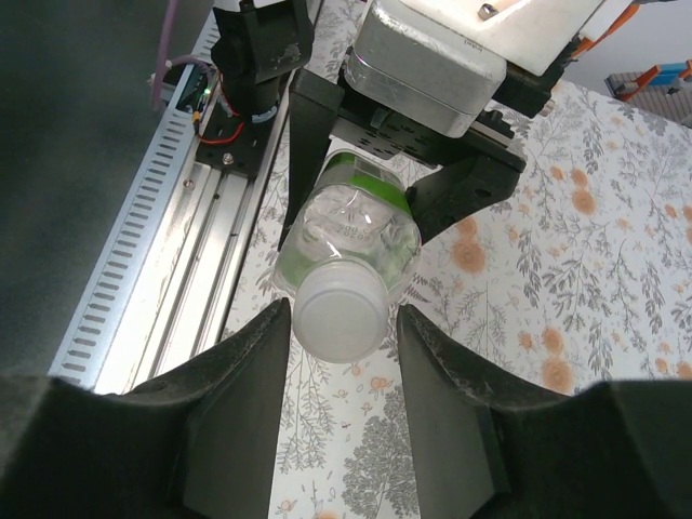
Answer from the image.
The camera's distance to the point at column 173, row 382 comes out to 0.079 m.
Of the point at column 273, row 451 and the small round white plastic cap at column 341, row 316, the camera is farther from the small round white plastic cap at column 341, row 316.
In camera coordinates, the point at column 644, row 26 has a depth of 0.660 m.
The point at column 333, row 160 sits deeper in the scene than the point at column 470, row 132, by 0.052 m.
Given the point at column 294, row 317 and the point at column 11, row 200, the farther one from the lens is the point at column 11, row 200.
